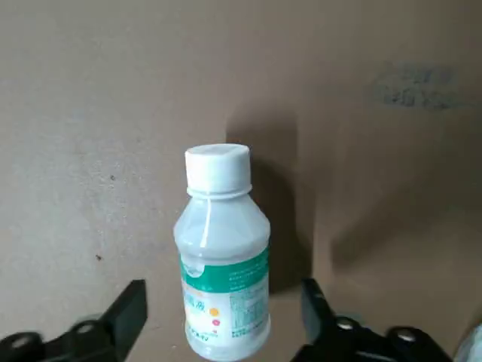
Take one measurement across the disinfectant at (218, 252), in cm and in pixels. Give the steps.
Physical size ≈ 4.1 cm
Edge pixels: (179, 253), (268, 252)
Size in pixels = √((268 − 179)² + (253 − 252)²) = 89 px
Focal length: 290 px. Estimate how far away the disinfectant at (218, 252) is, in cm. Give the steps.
Distance from the camera = focal length × physical size / size in pixels = 290 × 4.1 / 89 = 13.4 cm
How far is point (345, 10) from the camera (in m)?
0.128
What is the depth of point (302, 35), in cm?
13.3
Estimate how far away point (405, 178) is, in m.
0.146
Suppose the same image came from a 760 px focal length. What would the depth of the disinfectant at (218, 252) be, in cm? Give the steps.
Distance from the camera = focal length × physical size / size in pixels = 760 × 4.1 / 89 = 35.0 cm
